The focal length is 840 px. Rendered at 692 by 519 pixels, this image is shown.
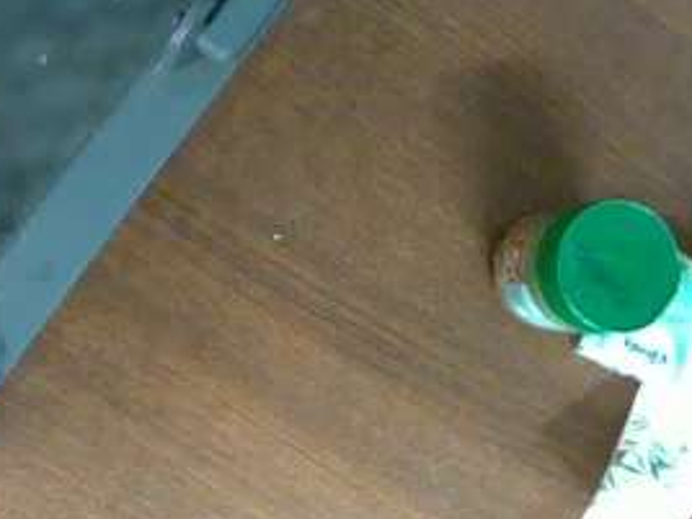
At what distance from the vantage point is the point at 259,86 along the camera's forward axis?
0.47 metres

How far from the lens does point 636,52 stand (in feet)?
1.70

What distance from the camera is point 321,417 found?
0.47m

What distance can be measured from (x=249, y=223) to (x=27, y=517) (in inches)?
7.65

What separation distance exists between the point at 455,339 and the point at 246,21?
32.0 centimetres

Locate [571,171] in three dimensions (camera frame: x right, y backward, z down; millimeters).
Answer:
(133, -504, -52)

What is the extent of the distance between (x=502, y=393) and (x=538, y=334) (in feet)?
0.13

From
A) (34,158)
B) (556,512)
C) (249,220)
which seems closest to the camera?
(34,158)

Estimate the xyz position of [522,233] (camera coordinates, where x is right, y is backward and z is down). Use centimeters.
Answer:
(9.4, -45.8, -1.4)

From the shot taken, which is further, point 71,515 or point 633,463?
point 633,463

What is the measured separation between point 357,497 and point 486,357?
10.8cm

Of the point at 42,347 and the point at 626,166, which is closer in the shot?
the point at 42,347

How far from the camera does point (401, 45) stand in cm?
48.5

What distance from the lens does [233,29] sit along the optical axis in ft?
0.63

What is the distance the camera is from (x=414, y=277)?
0.48 meters

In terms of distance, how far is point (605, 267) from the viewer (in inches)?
16.33

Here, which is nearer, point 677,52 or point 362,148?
point 362,148

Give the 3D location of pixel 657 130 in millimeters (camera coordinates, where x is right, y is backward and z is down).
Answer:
(188, -518, -78)

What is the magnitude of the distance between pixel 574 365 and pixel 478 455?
3.06 inches

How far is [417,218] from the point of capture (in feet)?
1.58

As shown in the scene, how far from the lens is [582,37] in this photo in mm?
510

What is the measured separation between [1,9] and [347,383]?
0.878ft

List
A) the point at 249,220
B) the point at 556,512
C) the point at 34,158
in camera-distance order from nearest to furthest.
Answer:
the point at 34,158 < the point at 249,220 < the point at 556,512
